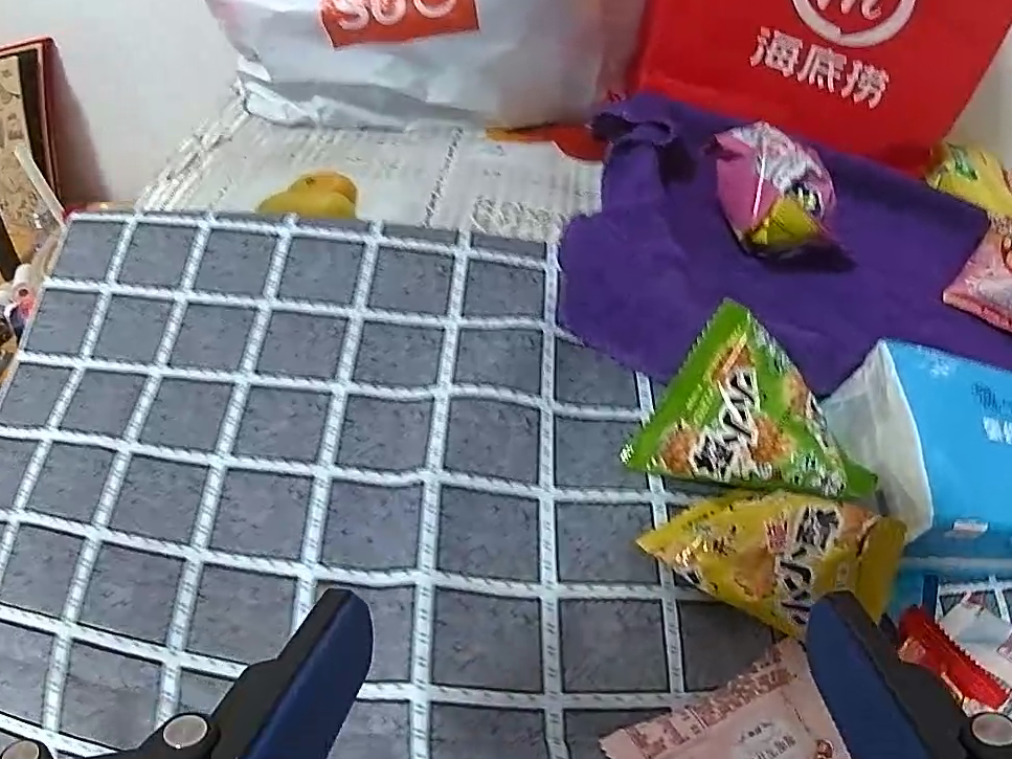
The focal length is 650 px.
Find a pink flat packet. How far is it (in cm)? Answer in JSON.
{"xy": [728, 746], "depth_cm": 18.0}
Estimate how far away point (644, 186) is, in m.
0.313
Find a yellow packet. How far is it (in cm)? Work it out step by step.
Pixel: (774, 549)
Endpoints: (755, 618), (781, 491)
Size in the image = sqrt((781 - 755)^2 + (618 - 491)^2) = 130 px
Actual size ≈ 4.4 cm
Distance from the camera = focal length * actual size / size in the image = 650 * 4.4 / 130 = 22.0 cm
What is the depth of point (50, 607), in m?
0.159
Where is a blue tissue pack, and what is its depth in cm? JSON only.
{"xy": [1009, 443], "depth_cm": 22.7}
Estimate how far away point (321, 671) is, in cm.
8.7
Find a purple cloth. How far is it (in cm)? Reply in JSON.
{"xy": [873, 285], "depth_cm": 36.4}
